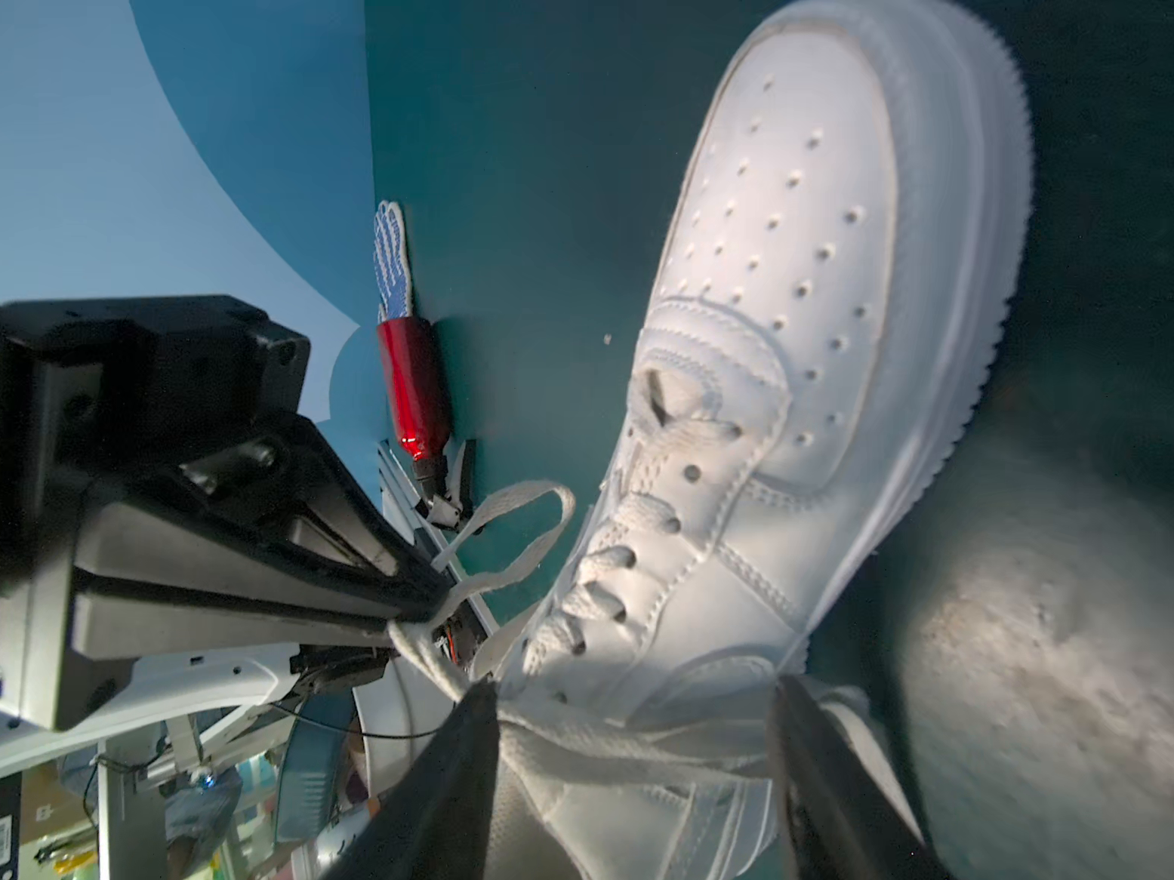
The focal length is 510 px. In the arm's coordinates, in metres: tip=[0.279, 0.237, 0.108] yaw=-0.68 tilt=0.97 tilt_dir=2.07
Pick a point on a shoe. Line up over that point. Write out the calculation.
Shoe: at (837, 281)
Where the gripper would land: (758, 628)
Gap right in the picture ≈ 0.014 m
Gap up in the picture ≈ 0.073 m
Picture right, in the arm's axes = (cos(yaw), sin(yaw)) = (cos(-0.68), sin(-0.68)) = (0.778, -0.629)
Picture up, in the arm's axes = (-sin(yaw), cos(yaw)) = (0.629, 0.778)
Move = gap right * picture right + gap up * picture up = 0.014 * (0.778, -0.629) + 0.073 * (0.629, 0.778) = (0.057, 0.048) m
Target = tip + move = (0.279, 0.237) + (0.057, 0.048) = (0.336, 0.285) m
Distance to move = sqrt(0.057^2 + 0.048^2) = 0.075 m
Already lined up (within 0.02 m)? 0.075 >= 0.02, so no
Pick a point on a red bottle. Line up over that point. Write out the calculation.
Red bottle: at (404, 334)
Where the gripper would land: (758, 628)
Gap right in the picture ≈ -0.411 m
Gap up in the picture ≈ 0.063 m
Picture right, in the arm's axes = (cos(yaw), sin(yaw)) = (cos(-0.68), sin(-0.68)) = (0.778, -0.629)
Picture up, in the arm's axes = (-sin(yaw), cos(yaw)) = (0.629, 0.778)
Move = gap right * picture right + gap up * picture up = -0.411 * (0.778, -0.629) + 0.063 * (0.629, 0.778) = (-0.280, 0.308) m
Target = tip + move = (0.279, 0.237) + (-0.280, 0.308) = (-0.001, 0.545) m
Distance to move = sqrt((-0.280)^2 + 0.308^2) = 0.416 m
Already lined up (within 0.02 m)? 0.416 >= 0.02, so no
